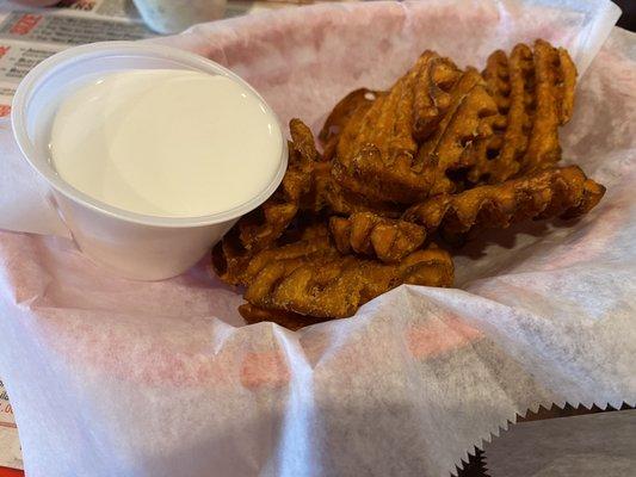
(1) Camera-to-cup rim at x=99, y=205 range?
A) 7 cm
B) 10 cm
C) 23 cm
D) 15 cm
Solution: C
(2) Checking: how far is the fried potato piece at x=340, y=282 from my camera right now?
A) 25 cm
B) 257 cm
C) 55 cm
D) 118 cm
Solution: A
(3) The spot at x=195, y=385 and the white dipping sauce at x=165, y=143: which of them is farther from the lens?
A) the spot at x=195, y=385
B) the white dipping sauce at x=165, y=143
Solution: B
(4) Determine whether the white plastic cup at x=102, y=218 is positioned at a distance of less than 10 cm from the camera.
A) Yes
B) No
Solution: B
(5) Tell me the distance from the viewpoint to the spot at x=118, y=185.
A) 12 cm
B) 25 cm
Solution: B
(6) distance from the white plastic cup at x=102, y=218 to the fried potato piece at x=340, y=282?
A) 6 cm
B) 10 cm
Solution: A
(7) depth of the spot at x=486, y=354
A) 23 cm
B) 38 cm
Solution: A
